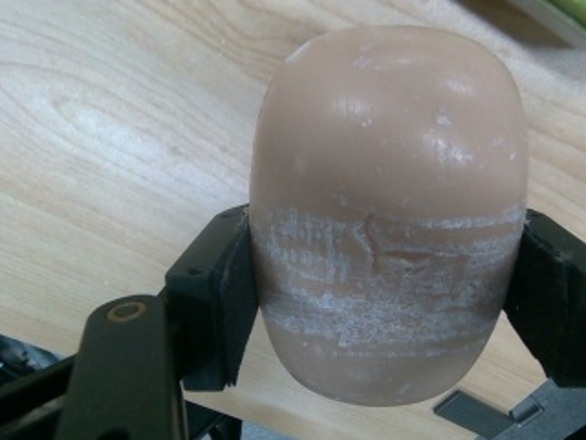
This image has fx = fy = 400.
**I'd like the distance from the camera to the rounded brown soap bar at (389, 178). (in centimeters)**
Approximately 6.8 centimeters

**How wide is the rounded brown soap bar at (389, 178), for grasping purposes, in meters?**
Approximately 0.054 meters

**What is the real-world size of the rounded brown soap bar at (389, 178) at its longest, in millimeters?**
Approximately 76 millimeters

